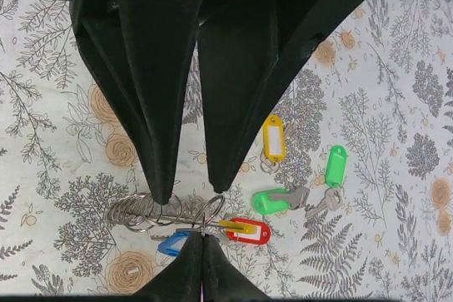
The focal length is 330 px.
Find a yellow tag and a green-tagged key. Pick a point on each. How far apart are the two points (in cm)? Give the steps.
Yellow tag: pixel (272, 126), depth: about 32.5 cm
Green-tagged key: pixel (336, 169), depth: about 35.5 cm
Difference across the image: about 8.6 cm
Depth difference = 35.5 - 32.5 = 3.0 cm
Distance = sqrt(difference across the image^2 + depth difference^2) = sqrt(8.6^2 + 3.0^2) = 9.1 cm
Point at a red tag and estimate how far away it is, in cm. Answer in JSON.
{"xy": [261, 237], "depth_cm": 32.0}
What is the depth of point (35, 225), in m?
0.250
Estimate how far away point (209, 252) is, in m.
0.116
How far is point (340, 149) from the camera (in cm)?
36.0
